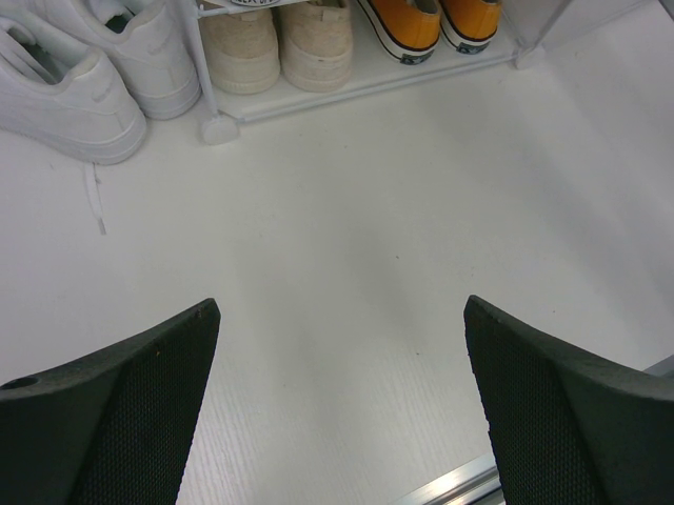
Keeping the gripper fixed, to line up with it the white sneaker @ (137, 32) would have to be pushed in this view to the right.
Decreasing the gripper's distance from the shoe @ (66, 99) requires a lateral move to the left.
